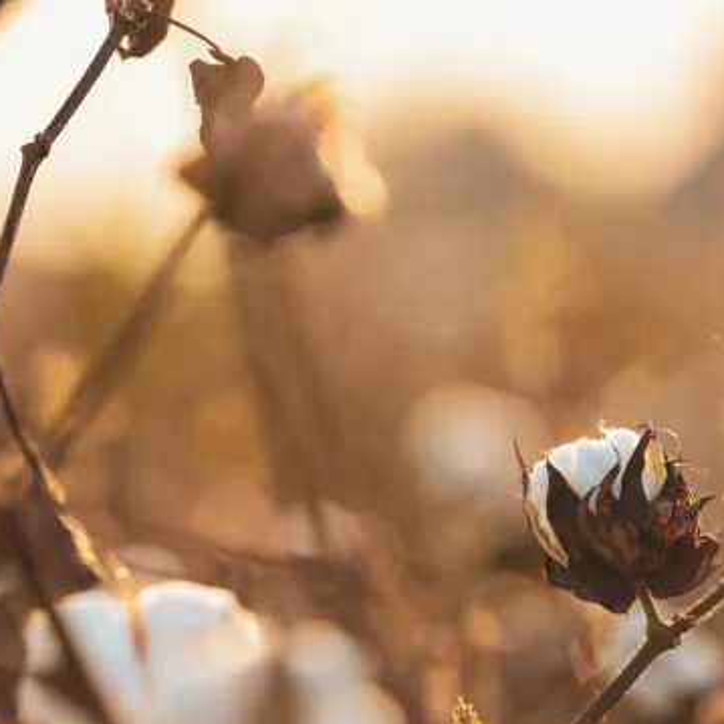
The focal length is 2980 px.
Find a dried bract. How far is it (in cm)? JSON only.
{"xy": [275, 156], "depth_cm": 77.1}
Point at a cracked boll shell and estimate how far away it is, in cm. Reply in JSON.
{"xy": [618, 521], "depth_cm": 64.9}
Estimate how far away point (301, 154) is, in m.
0.78
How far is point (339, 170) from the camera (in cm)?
79.4
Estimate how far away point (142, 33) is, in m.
0.69
